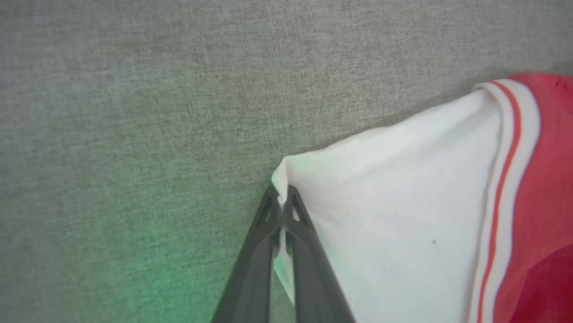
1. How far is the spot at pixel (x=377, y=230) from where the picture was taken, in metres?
0.102
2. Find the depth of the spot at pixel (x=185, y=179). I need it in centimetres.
9.0
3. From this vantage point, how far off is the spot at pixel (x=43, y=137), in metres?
0.083
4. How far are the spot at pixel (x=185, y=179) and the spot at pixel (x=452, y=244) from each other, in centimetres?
13.6
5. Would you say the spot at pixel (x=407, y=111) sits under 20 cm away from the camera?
Yep.
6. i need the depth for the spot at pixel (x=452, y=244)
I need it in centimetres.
11.2
